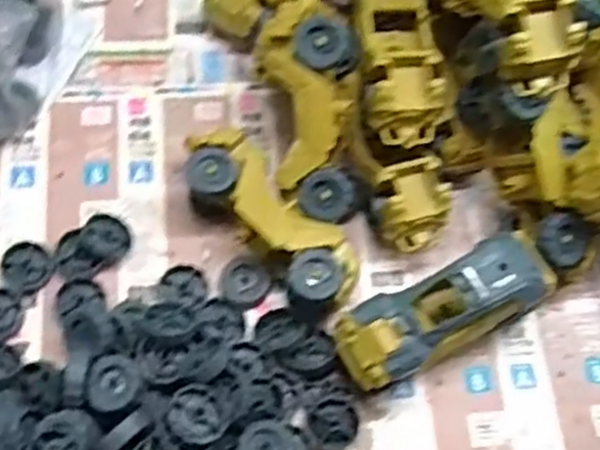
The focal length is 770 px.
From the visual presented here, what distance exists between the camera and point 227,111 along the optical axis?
2.179 feet

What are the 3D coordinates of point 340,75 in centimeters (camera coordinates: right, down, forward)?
(3.2, -11.8, 61.1)

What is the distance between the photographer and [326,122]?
1.872ft

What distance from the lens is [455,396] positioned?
1.905 ft

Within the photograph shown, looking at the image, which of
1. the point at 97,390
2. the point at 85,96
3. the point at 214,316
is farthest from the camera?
the point at 85,96

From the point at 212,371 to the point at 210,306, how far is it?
72 mm

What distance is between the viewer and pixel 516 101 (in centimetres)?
54.8

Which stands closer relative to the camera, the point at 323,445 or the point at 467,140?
the point at 323,445

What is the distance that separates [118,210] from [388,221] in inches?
8.56

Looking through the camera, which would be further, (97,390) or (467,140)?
(467,140)

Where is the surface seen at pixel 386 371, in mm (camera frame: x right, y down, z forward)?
(60, 101, 535)

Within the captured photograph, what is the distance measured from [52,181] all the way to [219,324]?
0.187 m

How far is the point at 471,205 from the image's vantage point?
2.119 ft

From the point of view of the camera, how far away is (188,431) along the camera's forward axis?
50.2cm

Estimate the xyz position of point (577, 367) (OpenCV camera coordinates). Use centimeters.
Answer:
(21.2, 10.9, 59.8)

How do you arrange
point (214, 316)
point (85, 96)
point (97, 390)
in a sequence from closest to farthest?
point (97, 390), point (214, 316), point (85, 96)

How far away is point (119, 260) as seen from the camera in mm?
600

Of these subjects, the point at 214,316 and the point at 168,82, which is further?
the point at 168,82

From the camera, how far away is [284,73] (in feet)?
1.904

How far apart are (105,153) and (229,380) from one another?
23.3 cm

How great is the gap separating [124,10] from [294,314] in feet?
1.074

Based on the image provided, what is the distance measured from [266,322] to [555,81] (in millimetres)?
271

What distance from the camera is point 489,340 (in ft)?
1.968
